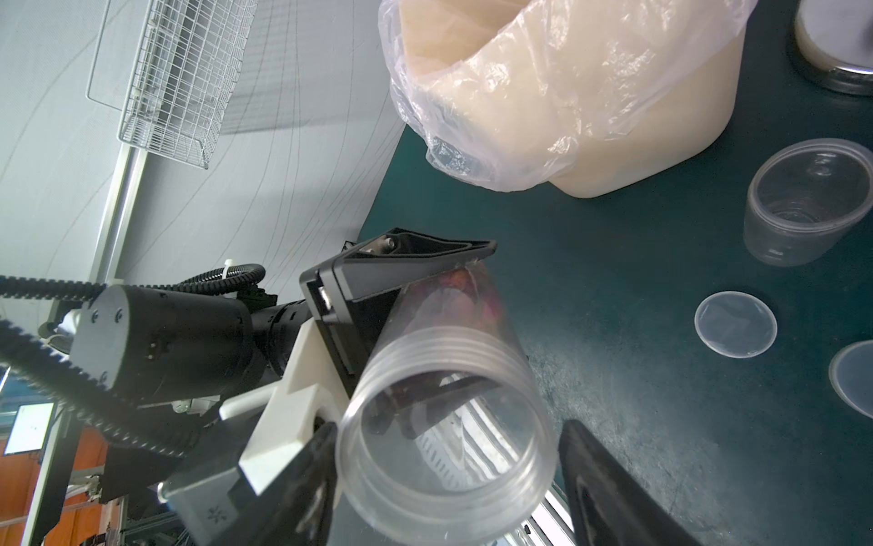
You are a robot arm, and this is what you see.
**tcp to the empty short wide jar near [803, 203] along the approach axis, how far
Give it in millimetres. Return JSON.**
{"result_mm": 140}

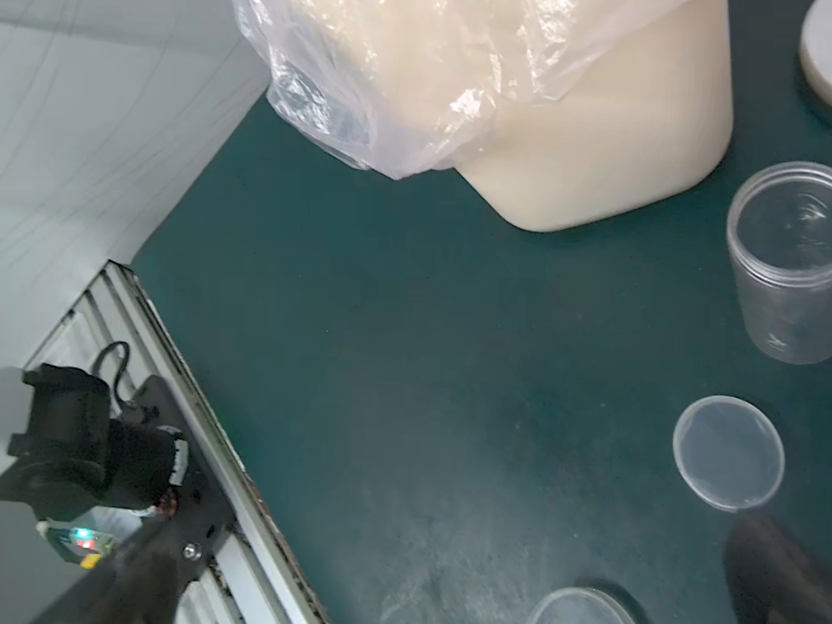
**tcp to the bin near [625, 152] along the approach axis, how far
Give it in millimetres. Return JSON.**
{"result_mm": 260}

